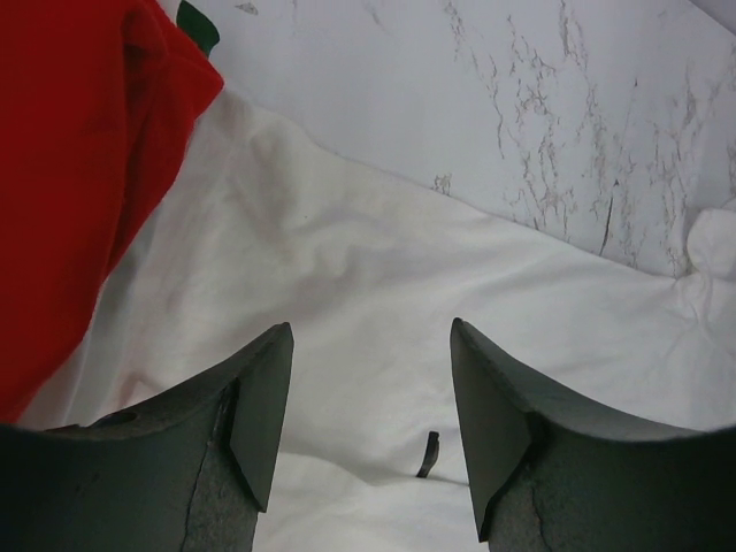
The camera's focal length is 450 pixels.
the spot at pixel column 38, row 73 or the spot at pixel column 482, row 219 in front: the spot at pixel column 38, row 73
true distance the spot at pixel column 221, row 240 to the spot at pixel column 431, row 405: 17 centimeters
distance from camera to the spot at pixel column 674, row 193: 39 centimeters
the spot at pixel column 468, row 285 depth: 31 centimeters
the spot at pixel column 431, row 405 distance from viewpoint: 30 centimeters
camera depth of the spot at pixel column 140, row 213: 10 centimeters
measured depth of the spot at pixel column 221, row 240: 24 centimeters
